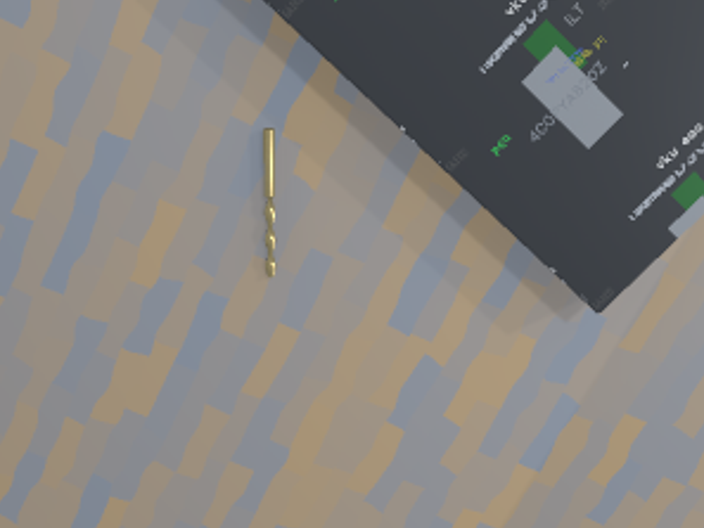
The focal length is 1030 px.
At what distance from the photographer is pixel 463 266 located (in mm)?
395

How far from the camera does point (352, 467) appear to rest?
0.41m

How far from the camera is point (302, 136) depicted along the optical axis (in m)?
0.38

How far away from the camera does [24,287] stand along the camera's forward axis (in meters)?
0.38

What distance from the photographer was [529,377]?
409 millimetres

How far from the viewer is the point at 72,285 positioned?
0.38 metres

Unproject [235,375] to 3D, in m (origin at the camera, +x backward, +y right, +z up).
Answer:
(-0.398, -0.046, -0.044)

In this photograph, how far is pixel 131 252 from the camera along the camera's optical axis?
382 millimetres

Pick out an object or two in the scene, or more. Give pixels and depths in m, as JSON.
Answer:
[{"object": "book", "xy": [553, 15], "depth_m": 0.353}]

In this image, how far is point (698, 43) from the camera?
1.181 ft
